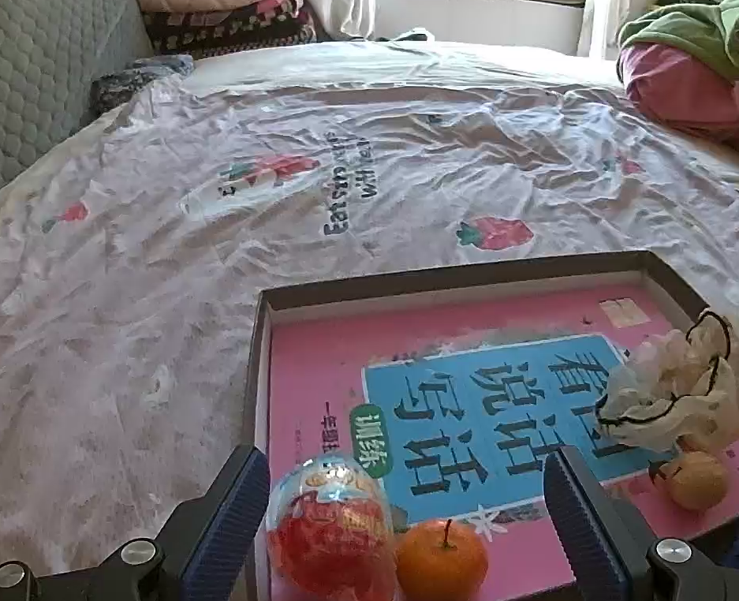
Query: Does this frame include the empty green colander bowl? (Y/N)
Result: N.
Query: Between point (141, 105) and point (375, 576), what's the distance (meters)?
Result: Around 0.865 meters.
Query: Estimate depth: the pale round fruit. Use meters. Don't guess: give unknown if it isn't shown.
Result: Around 0.184 meters.
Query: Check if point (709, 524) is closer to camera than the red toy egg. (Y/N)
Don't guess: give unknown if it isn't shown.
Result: N.
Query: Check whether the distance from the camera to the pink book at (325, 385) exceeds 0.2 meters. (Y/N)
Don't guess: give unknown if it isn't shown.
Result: Y.
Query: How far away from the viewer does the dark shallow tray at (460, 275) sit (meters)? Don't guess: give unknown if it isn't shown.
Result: Around 0.344 meters.
